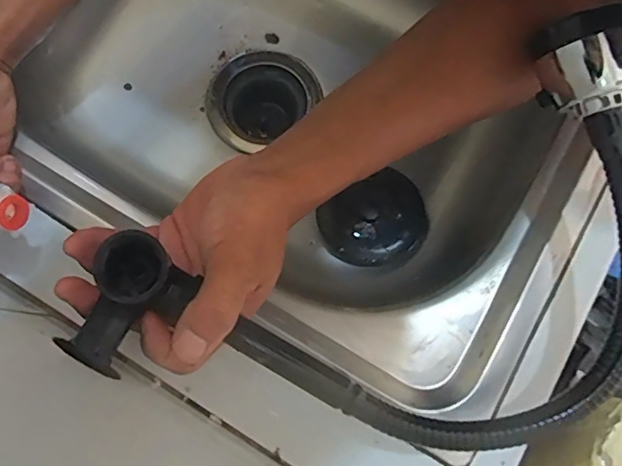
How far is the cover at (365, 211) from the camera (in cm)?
46.5
